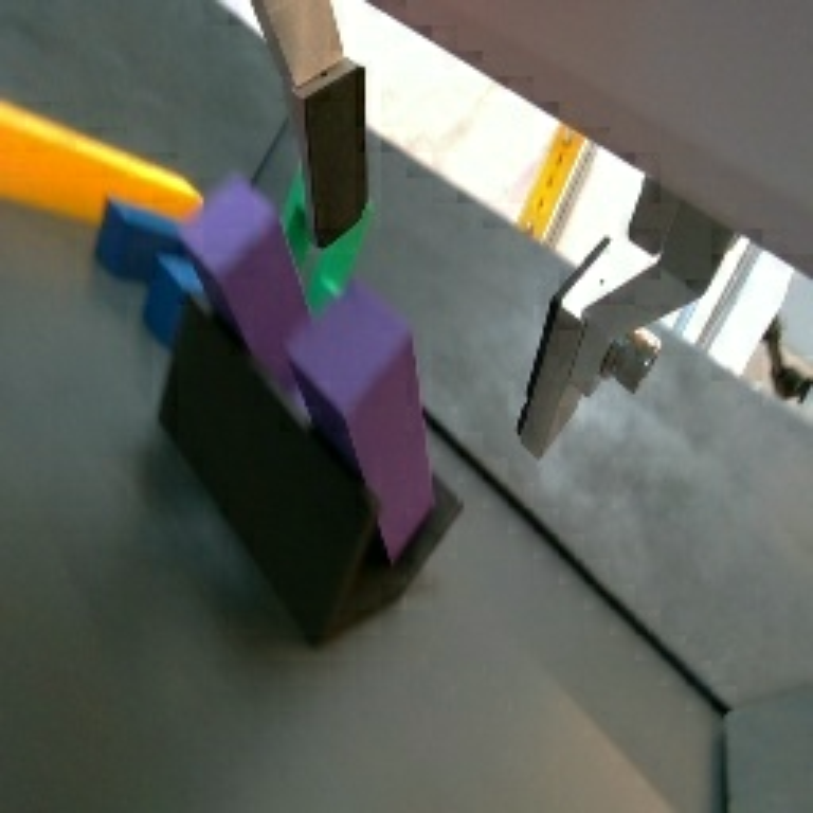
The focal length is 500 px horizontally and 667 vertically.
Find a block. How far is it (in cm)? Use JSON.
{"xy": [354, 366], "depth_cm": 15.2}
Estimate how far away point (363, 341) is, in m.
0.156
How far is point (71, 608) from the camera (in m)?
0.143
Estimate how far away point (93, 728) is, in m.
0.123
